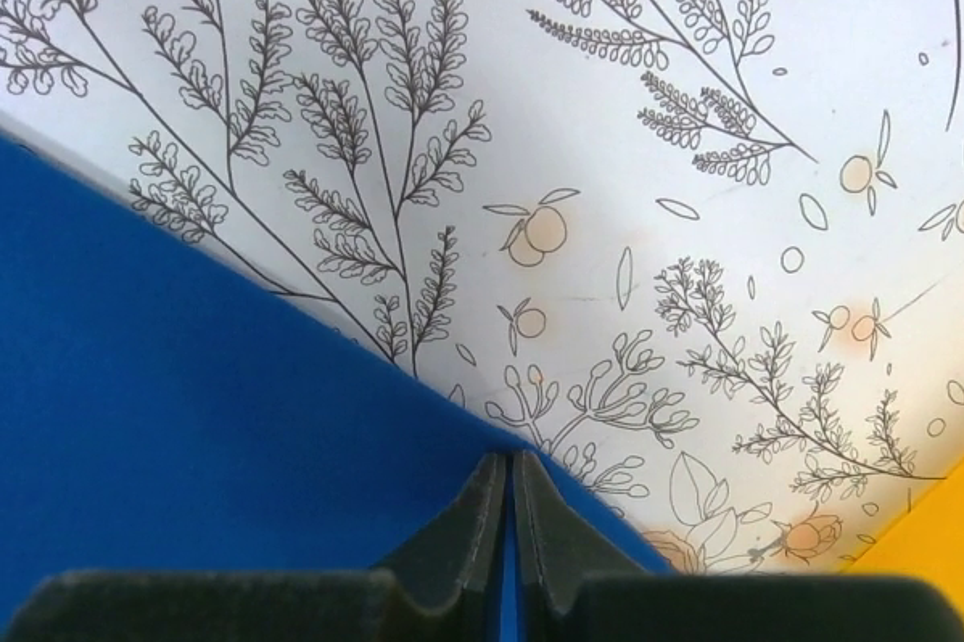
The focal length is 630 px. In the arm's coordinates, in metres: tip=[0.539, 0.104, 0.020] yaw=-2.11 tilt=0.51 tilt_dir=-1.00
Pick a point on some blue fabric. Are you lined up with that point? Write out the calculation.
Blue fabric: pixel (190, 425)
Going straight down, the gripper lands at: (507, 458)
Error right in the image: about -0.067 m
Error up in the image: about 0.018 m
Image right, in the arm's axes = (cos(yaw), sin(yaw)) = (cos(-2.11), sin(-2.11)) = (-0.513, -0.858)
Image up, in the arm's axes = (-sin(yaw), cos(yaw)) = (0.858, -0.513)
Move = error right * image right + error up * image up = -0.067 * (-0.513, -0.858) + 0.018 * (0.858, -0.513) = (0.050, 0.048) m
New position = tip + move = (0.539, 0.104) + (0.050, 0.048) = (0.589, 0.152) m
Distance to move = sqrt(0.050^2 + 0.048^2) = 0.069 m
Lined up (within 0.02 m)? 0.069 >= 0.02, so no
